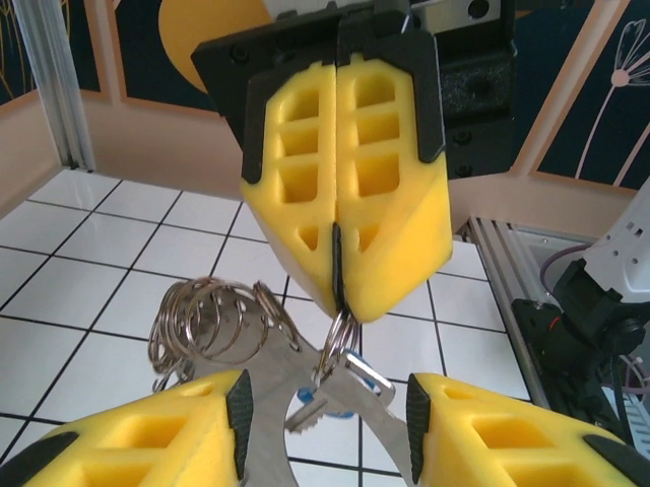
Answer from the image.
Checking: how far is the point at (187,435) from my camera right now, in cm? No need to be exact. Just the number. 6
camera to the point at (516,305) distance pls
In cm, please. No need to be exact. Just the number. 57
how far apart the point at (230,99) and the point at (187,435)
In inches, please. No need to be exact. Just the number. 4
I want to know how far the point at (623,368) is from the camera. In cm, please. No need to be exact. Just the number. 50
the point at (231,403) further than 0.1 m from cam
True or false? false
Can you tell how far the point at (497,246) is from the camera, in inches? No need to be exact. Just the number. 27
